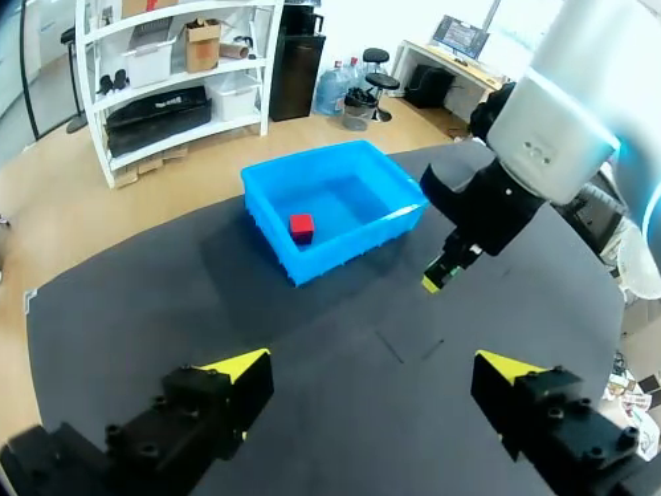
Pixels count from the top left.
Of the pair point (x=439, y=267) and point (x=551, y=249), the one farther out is point (x=551, y=249).
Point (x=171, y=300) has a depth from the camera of 0.306 m.
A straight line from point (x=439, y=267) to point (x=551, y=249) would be 0.452 m long.
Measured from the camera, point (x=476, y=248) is 0.241 m away.
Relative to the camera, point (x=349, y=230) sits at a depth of 0.414 m.
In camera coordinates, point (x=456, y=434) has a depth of 0.248 m.
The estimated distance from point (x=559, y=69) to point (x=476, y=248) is 0.181 m.
